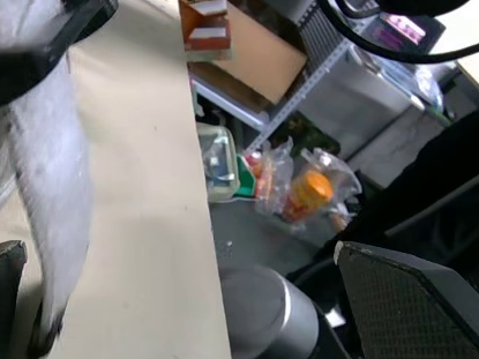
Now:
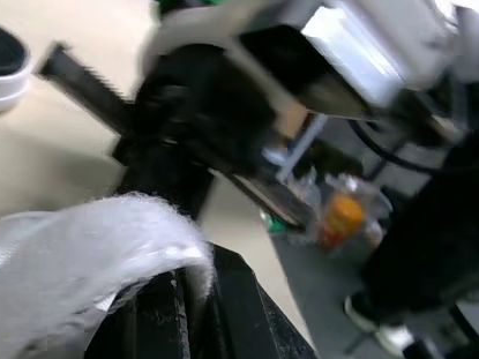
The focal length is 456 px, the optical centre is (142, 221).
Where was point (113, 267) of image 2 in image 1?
moved
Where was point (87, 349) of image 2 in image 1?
on the gripper
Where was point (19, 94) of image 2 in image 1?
out of view
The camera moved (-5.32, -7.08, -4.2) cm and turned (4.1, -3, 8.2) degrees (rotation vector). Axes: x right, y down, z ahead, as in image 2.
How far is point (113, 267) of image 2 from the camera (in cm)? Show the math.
Match in image 1: it moved, so can't triangulate
Depth ~ 6.3 cm
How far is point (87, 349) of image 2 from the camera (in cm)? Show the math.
Match in image 1: it moves with the camera, so can't triangulate
Depth ~ 6.3 cm
